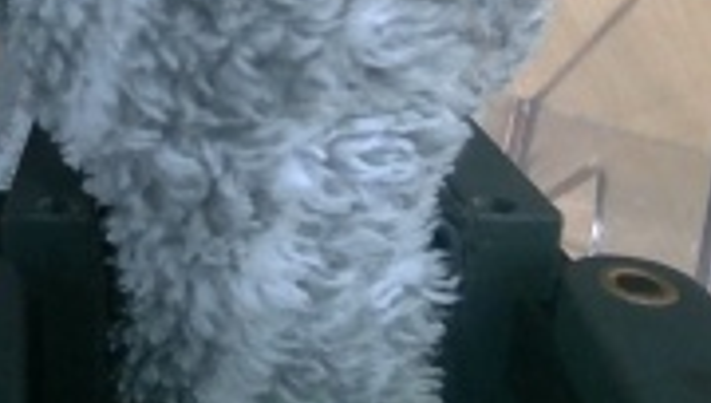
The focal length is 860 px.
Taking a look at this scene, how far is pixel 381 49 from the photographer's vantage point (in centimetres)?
7.1

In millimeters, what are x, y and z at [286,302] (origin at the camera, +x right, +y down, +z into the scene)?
(-6, 8, 74)

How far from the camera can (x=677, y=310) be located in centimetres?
7.7

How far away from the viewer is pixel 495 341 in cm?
8.3

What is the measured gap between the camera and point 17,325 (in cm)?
6.4

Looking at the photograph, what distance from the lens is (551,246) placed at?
3.21 inches

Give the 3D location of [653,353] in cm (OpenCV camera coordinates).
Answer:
(2.1, 1.1, 7.0)

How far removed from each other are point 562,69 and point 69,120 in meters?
0.245

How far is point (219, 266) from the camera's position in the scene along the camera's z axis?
0.074 metres

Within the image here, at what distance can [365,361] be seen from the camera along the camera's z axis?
7.8 cm

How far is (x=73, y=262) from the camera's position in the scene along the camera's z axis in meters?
0.074

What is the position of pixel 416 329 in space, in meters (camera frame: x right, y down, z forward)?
(0.005, 0.011, 0.080)

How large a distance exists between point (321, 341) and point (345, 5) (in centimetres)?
2.8

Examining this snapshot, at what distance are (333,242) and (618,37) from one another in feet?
0.825

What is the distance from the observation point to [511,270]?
3.19 inches

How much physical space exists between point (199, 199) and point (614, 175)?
236 millimetres

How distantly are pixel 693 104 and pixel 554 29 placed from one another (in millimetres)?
48
